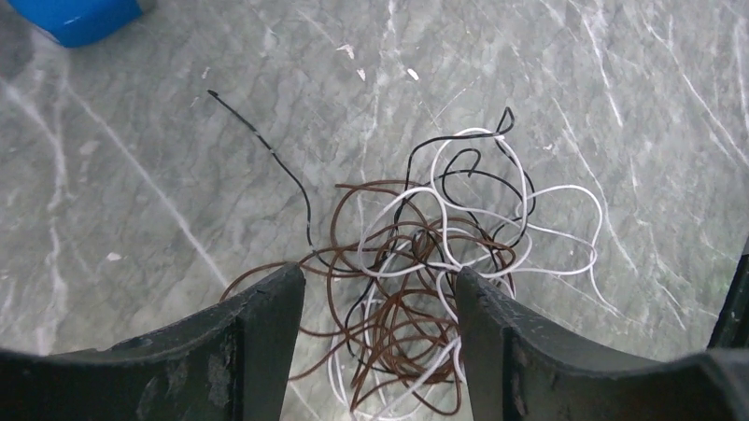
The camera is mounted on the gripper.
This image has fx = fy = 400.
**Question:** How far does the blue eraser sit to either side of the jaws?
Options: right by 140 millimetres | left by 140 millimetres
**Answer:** left by 140 millimetres

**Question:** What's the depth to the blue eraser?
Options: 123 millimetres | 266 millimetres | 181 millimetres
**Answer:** 181 millimetres

